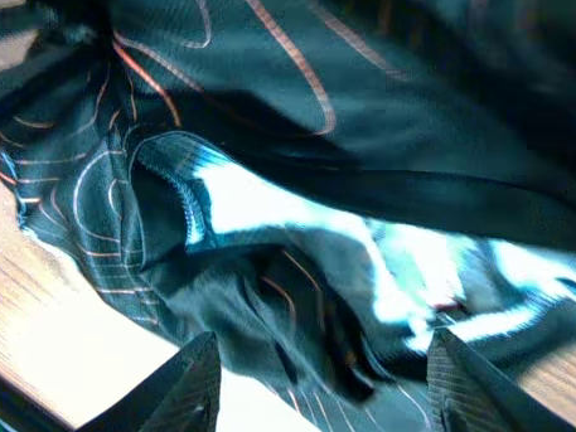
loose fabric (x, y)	(x=301, y=242)
